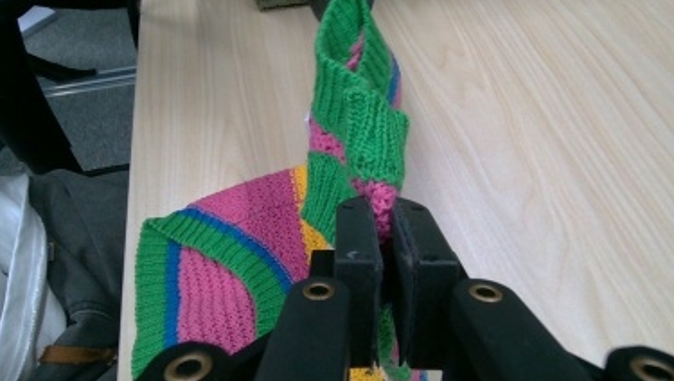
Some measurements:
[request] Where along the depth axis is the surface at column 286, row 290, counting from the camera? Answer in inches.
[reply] 8.2
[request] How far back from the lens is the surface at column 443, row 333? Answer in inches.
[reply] 3.0
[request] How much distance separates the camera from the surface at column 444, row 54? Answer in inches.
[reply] 12.3
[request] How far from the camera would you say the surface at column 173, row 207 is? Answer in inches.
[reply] 9.8
